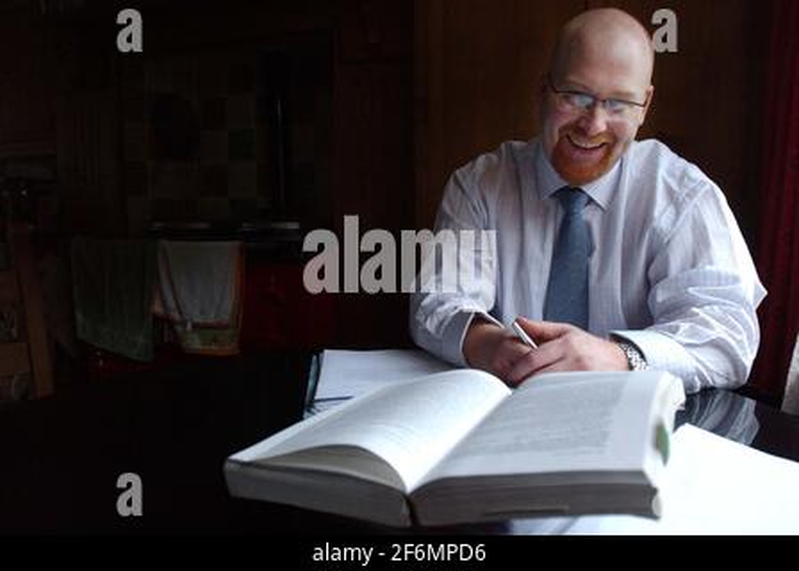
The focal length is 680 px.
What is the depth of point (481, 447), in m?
0.443
